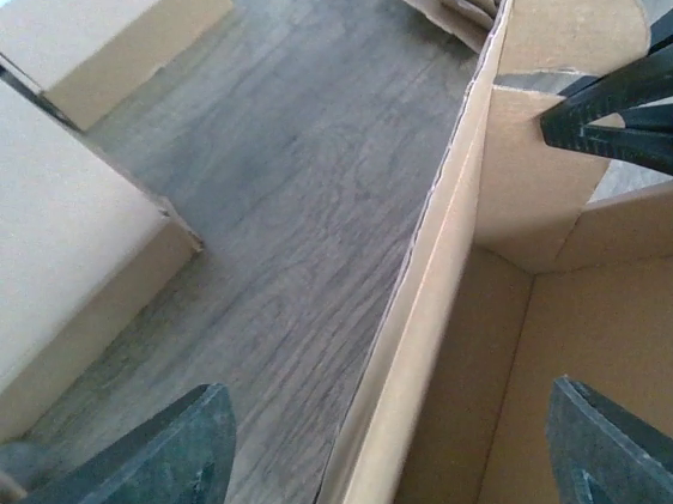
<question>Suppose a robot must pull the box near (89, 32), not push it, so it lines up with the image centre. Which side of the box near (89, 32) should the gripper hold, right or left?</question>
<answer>right</answer>
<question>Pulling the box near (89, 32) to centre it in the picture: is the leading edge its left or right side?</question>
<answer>right</answer>
